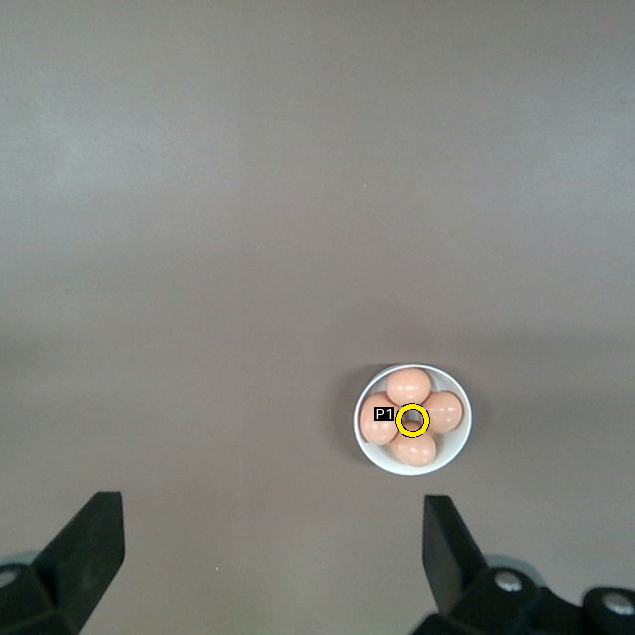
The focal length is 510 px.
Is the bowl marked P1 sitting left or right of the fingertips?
Right
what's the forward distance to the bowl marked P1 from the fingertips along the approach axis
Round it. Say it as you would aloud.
Thirty-seven centimetres
